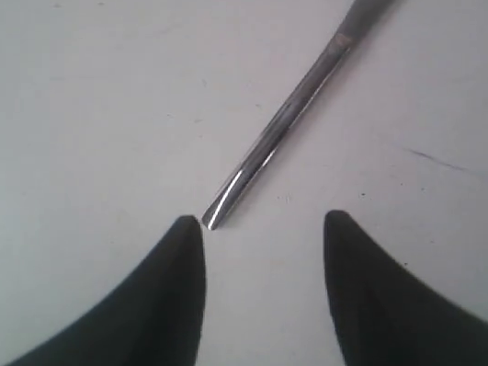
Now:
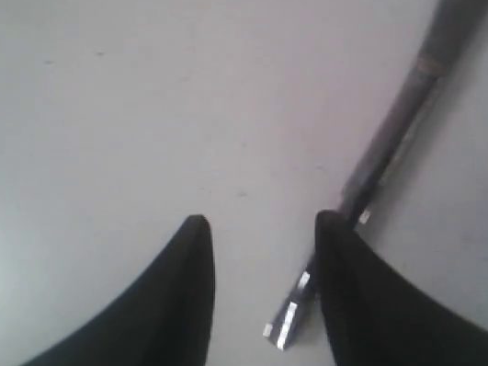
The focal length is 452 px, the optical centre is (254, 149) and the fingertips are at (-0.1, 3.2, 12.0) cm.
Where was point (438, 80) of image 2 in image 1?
[348, 50]
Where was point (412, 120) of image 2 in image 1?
[323, 79]
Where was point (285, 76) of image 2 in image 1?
[236, 38]
